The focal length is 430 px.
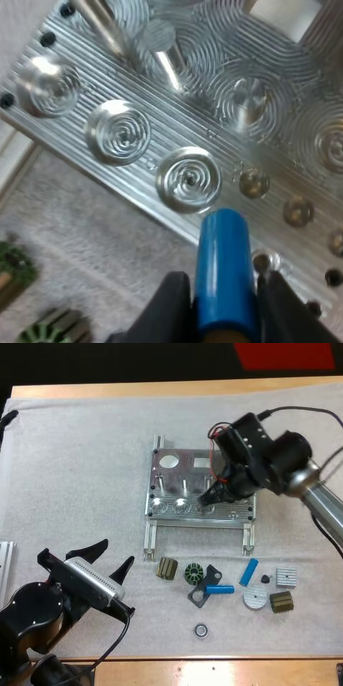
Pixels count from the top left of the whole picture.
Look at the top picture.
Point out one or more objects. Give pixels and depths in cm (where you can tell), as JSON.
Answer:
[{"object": "metal fixture", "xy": [266, 108], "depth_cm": 26.7}, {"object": "blue cylinder", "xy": [224, 268]}]

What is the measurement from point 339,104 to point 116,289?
0.20 meters

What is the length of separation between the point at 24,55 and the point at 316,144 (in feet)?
0.62

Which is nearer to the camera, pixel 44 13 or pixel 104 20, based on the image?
pixel 104 20

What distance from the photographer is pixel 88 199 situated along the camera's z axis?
338mm

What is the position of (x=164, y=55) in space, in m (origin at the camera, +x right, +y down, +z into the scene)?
(-0.004, -0.065, 0.246)

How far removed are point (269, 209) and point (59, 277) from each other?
0.17m

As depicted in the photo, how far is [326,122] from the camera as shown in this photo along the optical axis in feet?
0.84

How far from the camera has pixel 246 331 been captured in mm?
96

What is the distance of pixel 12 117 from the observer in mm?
278

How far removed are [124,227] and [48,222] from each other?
5.7 cm

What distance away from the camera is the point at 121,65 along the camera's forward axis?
276 mm

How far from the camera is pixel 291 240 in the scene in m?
0.26

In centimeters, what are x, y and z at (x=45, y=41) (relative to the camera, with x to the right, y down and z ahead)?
(-7.8, -8.1, 28.1)

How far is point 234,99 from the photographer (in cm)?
26.7

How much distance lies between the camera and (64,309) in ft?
1.05

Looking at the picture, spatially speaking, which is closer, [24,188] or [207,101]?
[207,101]
